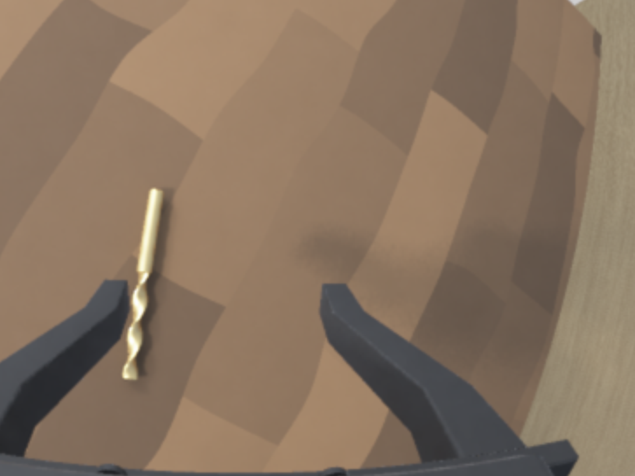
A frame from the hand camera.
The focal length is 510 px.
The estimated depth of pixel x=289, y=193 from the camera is 25.0 cm.
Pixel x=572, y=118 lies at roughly 36.9 cm from the camera.
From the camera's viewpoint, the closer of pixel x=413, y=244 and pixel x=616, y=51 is pixel x=413, y=244.
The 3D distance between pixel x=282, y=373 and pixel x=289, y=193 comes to 8.8 cm.
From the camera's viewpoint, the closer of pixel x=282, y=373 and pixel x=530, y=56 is pixel x=282, y=373.
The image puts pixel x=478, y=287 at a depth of 29.5 cm.
